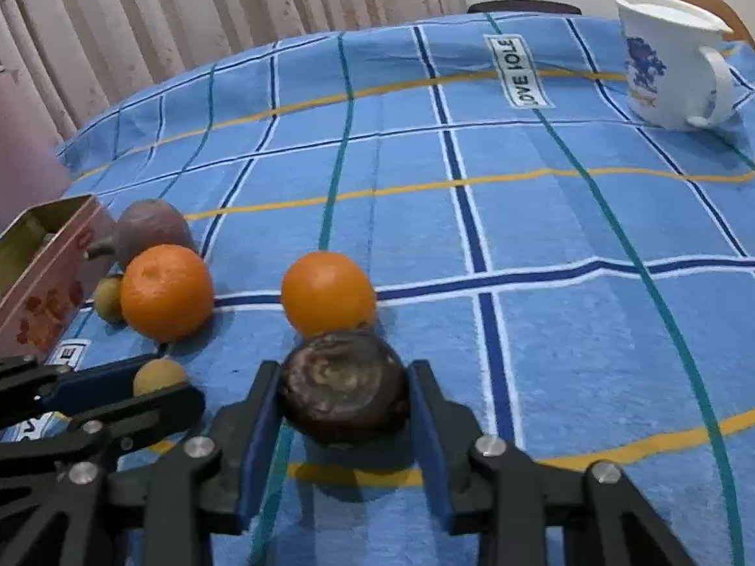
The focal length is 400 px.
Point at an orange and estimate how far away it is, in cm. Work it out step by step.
Pixel: (326, 295)
Endpoints: (281, 300), (370, 282)
Apparent size = √((370 - 281)² + (300 - 282)²) = 91 px
True size ≈ 3.6 cm
Distance = focal length · true size / apparent size = 400 · 3.6 / 91 = 15.8 cm
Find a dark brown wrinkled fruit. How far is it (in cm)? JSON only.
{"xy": [344, 383], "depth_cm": 10.6}
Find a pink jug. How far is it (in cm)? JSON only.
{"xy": [6, 184], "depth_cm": 37.0}
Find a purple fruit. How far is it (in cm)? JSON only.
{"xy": [146, 225], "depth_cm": 19.0}
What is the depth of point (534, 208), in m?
0.182
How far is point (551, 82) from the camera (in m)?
0.283
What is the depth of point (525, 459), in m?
0.070
